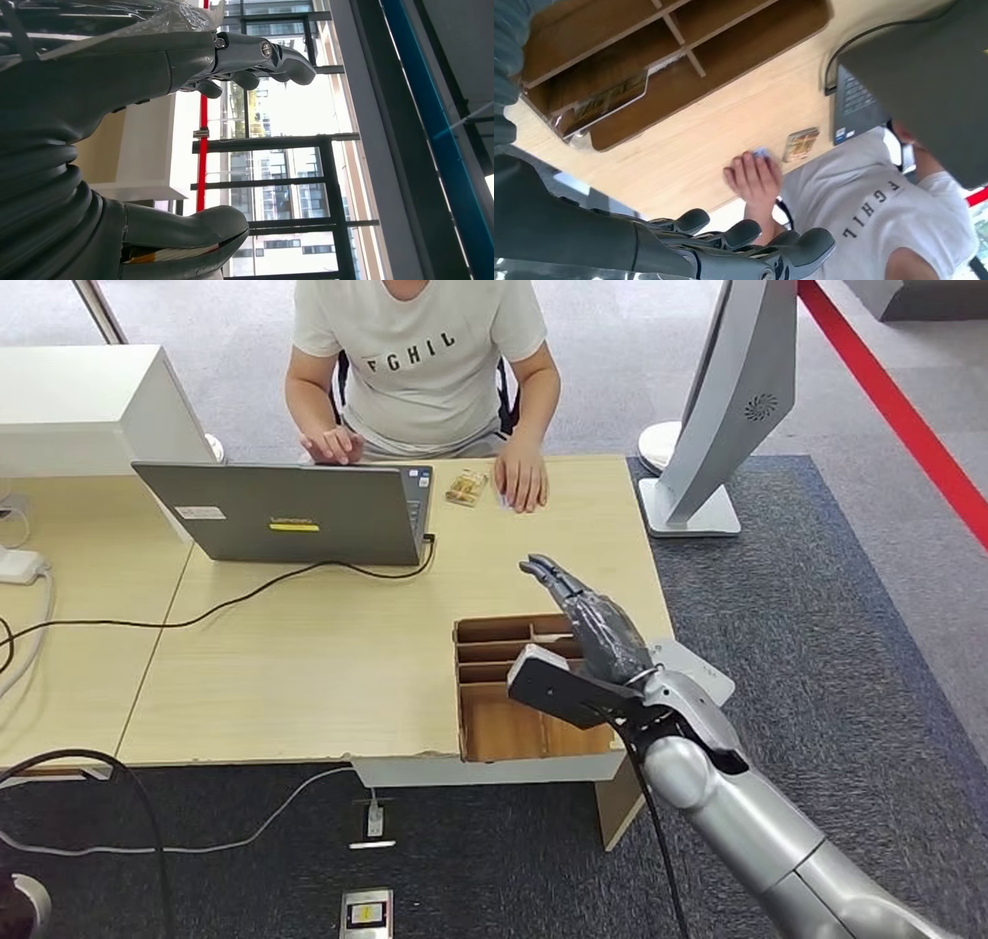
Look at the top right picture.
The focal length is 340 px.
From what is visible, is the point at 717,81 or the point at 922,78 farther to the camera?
the point at 922,78

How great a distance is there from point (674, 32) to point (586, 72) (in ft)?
0.232

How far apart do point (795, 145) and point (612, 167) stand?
32.9cm

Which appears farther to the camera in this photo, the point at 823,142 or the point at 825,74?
the point at 823,142

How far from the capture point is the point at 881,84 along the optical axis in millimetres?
422

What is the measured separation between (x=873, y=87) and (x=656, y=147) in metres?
0.307

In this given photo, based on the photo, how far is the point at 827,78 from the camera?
0.518 meters

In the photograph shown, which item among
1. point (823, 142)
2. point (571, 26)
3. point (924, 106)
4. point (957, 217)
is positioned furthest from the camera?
point (957, 217)

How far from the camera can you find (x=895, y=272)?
0.771 meters

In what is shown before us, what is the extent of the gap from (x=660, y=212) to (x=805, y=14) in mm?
494

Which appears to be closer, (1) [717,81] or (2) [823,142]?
(1) [717,81]

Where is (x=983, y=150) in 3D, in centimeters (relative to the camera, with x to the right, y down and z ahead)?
(24.2, 1.0, 33.0)

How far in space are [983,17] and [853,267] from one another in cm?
60.3

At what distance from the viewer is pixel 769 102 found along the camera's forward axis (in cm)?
51.5

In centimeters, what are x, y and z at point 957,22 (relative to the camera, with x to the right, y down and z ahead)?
(29.8, -16.2, 46.2)

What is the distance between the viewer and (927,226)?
2.710 feet

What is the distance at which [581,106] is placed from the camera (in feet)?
0.760

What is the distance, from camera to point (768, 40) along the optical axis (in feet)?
0.806

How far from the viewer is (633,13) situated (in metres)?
0.217

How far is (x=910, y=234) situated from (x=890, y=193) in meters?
0.115

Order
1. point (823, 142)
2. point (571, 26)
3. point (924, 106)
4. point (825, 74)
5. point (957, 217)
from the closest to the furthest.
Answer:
1. point (571, 26)
2. point (924, 106)
3. point (825, 74)
4. point (823, 142)
5. point (957, 217)

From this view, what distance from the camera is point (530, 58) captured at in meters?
0.223

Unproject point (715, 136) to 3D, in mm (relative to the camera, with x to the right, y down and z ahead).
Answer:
(-40, -6, 526)
